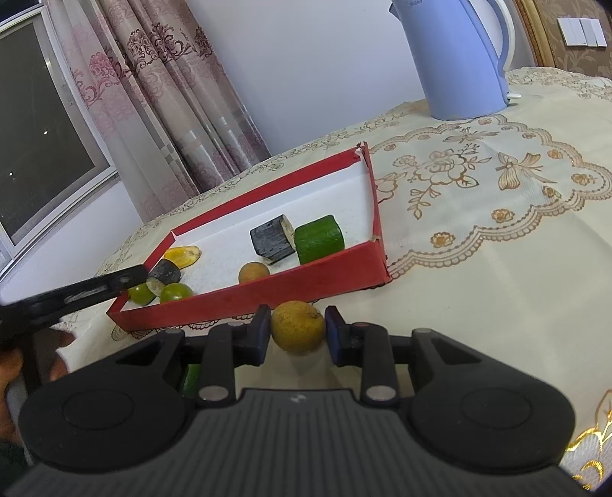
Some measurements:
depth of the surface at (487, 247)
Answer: 15.6 cm
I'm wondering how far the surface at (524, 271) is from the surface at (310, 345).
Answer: 12.9 cm
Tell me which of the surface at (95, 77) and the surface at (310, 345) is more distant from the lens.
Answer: the surface at (95, 77)
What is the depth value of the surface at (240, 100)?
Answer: 126.7 cm
